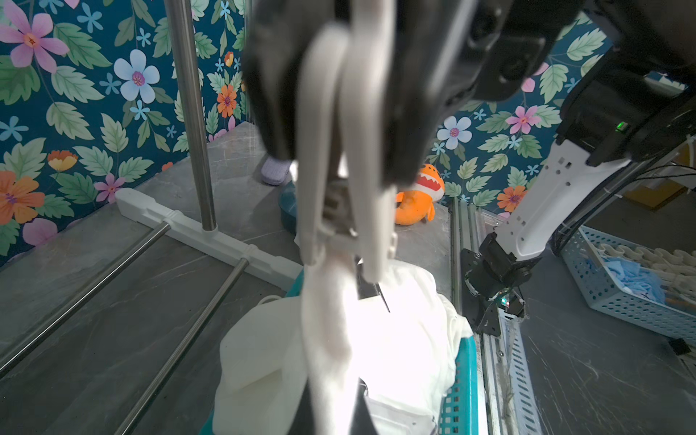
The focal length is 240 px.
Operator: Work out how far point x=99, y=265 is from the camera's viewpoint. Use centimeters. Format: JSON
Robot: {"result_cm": 39.6}
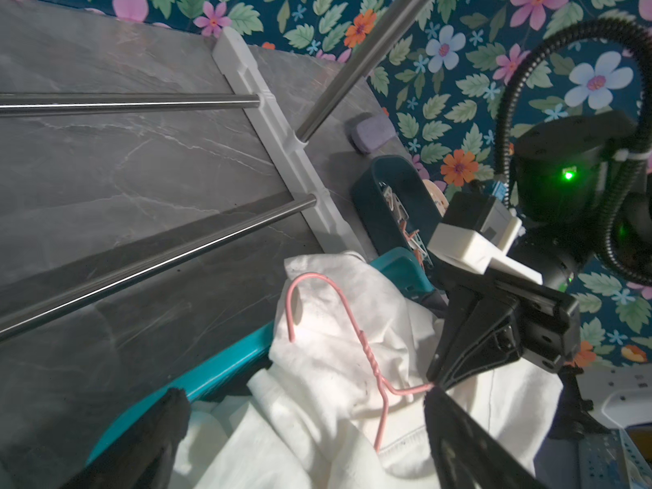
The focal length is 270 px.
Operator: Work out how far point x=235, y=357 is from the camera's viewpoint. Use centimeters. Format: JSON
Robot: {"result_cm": 17.3}
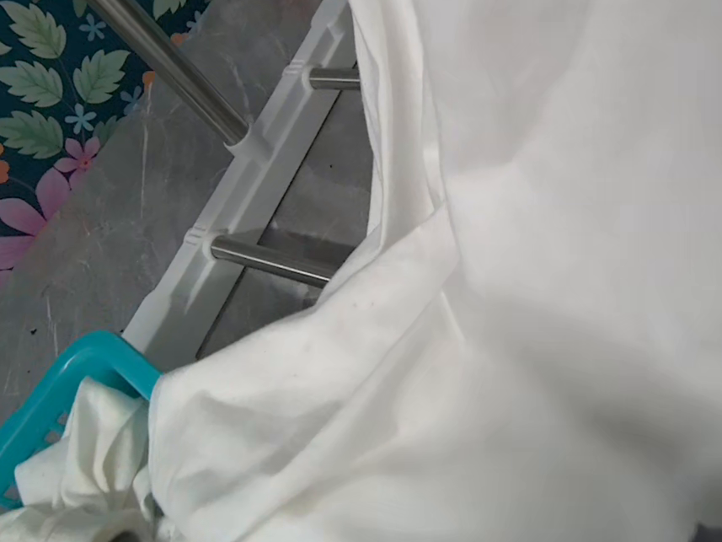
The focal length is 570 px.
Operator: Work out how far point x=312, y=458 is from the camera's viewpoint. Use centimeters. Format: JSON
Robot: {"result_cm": 20.4}
